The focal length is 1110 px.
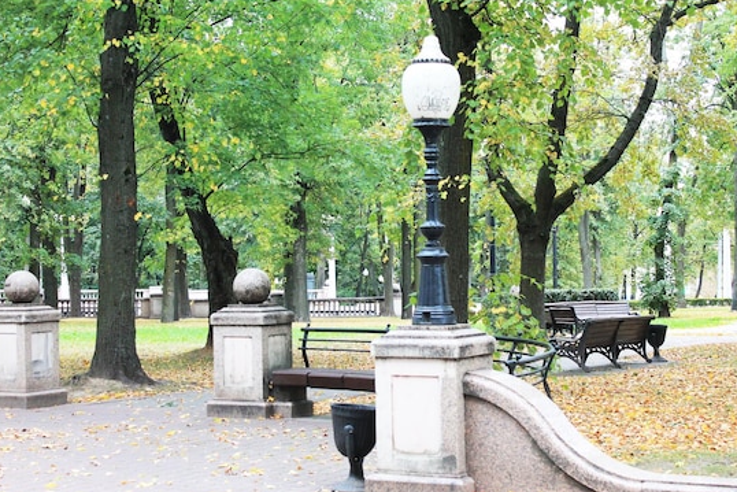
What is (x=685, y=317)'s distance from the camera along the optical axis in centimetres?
4040

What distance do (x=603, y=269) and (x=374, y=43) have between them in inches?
1946

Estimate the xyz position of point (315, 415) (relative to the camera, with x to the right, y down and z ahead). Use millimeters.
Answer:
(-642, 2067, 13485)

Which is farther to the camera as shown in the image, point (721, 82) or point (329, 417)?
point (721, 82)

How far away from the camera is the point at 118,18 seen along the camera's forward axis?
649 inches

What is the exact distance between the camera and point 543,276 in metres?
19.4

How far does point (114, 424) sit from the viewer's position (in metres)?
12.8

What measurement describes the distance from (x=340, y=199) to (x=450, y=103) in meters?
21.1

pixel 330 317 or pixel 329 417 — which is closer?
pixel 329 417

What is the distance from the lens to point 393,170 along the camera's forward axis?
2320cm

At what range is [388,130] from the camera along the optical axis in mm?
23251

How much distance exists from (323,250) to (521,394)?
40172 millimetres

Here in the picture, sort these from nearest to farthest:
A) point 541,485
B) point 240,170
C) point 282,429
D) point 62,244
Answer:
1. point 541,485
2. point 282,429
3. point 240,170
4. point 62,244

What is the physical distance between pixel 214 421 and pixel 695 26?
2781cm

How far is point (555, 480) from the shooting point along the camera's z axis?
24.9 ft

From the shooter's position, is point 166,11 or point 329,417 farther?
point 166,11

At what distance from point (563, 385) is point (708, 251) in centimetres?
6295

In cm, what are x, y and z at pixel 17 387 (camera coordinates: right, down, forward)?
(-470, 189, 1474)

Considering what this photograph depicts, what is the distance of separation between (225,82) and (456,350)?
40.0 feet

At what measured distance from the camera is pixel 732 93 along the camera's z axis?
121 ft

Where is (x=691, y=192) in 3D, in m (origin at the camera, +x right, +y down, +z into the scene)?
(12.65, -2.10, 43.69)

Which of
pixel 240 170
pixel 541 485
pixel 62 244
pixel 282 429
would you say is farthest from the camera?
pixel 62 244

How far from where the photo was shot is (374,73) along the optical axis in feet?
89.1
